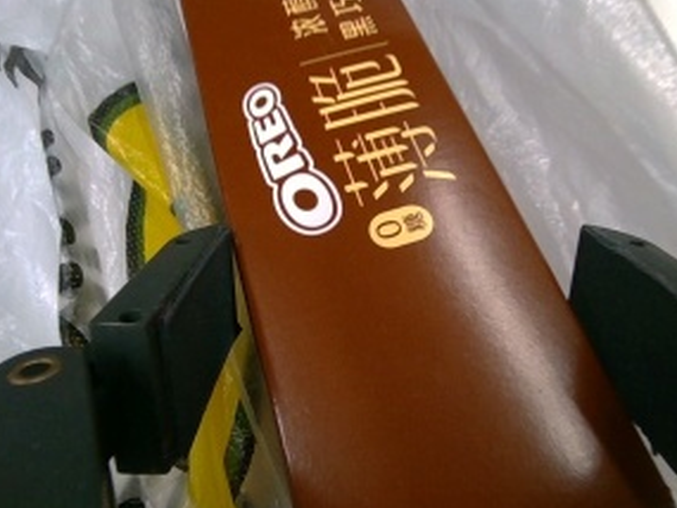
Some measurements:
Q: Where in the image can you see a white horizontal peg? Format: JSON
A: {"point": null}
